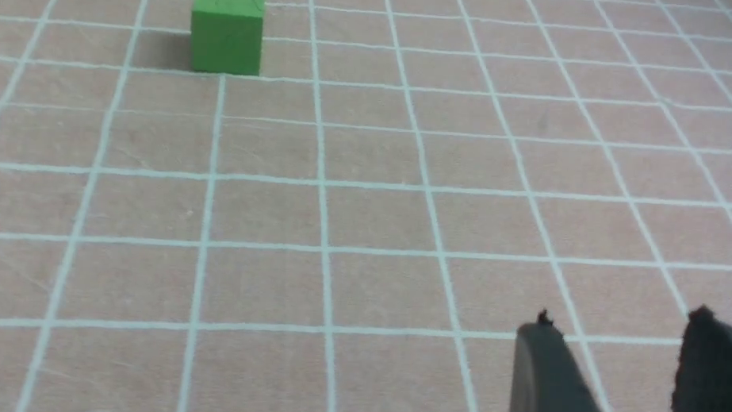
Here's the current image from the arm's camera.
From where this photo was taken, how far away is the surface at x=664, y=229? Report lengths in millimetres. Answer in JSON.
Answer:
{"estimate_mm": 332}
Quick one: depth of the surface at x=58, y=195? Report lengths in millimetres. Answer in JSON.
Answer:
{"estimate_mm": 288}
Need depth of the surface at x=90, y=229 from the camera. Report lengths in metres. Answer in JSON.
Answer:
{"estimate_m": 0.278}
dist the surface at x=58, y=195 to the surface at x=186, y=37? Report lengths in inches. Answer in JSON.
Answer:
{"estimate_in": 5.4}
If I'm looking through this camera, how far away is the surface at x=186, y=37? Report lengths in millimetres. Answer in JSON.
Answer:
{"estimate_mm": 390}
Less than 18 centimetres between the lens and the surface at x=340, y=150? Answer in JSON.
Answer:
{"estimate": false}
